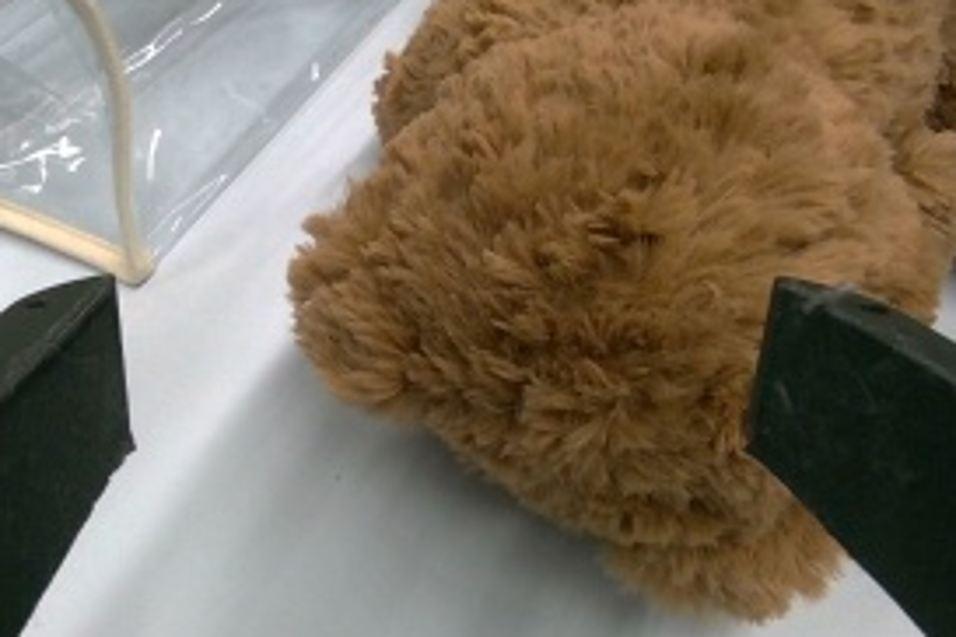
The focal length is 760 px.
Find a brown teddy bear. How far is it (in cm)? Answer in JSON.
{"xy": [688, 106], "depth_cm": 14.6}
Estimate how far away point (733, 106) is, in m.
0.145
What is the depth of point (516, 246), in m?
0.150
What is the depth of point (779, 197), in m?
0.141
